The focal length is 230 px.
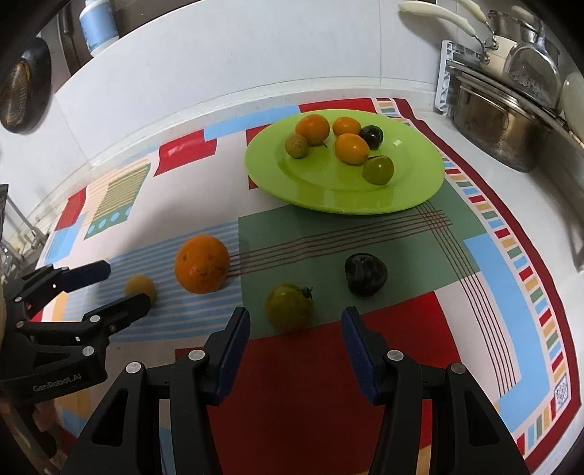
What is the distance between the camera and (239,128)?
0.984 feet

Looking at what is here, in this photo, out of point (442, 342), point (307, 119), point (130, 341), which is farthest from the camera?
point (307, 119)

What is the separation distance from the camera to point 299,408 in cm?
10.5

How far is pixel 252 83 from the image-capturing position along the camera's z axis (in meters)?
0.277

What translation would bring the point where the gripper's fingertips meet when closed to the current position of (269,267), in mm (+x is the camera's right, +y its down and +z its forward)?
(-20, -25, 33)

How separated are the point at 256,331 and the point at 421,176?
198mm

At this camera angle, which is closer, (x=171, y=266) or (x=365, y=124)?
(x=171, y=266)

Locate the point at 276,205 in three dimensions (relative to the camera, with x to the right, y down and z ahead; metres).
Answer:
(-0.018, -0.042, 0.200)

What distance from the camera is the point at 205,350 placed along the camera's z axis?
3.19 inches

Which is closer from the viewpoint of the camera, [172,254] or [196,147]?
[172,254]

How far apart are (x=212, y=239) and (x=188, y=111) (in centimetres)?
28.9

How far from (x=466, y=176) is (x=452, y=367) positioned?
0.803 feet

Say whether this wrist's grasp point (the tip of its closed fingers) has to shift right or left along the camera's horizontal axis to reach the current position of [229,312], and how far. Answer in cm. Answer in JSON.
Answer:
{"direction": "left", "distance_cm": 4.6}

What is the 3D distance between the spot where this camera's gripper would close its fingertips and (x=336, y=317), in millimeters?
26

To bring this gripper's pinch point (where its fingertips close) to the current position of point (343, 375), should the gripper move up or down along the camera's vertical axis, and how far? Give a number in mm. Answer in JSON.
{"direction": "down", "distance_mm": 35}

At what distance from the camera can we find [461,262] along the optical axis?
14.3 centimetres

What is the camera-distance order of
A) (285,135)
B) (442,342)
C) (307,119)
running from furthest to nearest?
(285,135) → (307,119) → (442,342)

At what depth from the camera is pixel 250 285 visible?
0.155 metres

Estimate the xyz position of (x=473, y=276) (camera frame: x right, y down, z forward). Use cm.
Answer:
(14.0, 1.9, 13.5)

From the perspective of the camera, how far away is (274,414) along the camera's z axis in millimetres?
104

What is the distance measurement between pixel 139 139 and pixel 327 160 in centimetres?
33.5

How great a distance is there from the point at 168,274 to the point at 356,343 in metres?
0.158

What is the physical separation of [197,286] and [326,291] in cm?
8.5

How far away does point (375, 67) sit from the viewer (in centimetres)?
27.1

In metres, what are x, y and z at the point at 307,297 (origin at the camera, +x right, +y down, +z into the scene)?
(0.006, 0.026, 0.124)

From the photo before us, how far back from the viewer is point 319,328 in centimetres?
13.2

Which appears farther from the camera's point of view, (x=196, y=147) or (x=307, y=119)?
(x=196, y=147)
